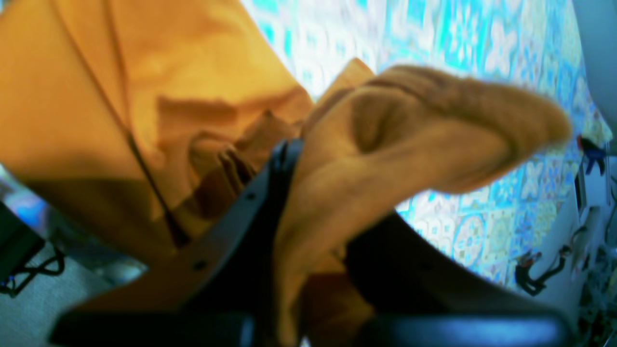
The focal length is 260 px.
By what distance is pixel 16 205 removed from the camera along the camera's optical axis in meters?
0.120

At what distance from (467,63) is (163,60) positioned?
33.9 cm

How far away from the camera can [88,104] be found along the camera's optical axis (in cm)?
12.8

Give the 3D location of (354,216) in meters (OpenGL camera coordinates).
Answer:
(0.014, -0.013, -0.081)

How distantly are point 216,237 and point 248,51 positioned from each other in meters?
0.136

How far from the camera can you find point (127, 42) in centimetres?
13.4

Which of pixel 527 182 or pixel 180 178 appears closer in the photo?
pixel 180 178

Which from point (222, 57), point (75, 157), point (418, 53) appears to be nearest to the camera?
point (75, 157)

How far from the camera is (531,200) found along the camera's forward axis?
485mm

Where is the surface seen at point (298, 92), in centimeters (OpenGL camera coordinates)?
(-0.7, 5.8, -18.6)

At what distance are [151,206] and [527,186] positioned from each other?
0.572 metres

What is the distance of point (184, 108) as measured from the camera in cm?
15.1

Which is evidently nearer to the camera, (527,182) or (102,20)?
(102,20)

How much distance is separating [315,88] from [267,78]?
0.191 feet

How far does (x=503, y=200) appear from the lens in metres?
0.425

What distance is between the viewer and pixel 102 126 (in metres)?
0.132

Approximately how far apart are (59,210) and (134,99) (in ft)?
0.215

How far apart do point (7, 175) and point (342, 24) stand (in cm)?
23.5

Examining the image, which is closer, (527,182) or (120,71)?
(120,71)

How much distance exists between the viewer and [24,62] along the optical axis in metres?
0.114

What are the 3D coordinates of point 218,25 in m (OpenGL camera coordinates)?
(-0.053, 0.088, -0.155)

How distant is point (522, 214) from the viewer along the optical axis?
1.542 ft

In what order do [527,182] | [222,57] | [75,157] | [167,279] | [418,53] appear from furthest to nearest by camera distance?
[527,182]
[418,53]
[222,57]
[75,157]
[167,279]
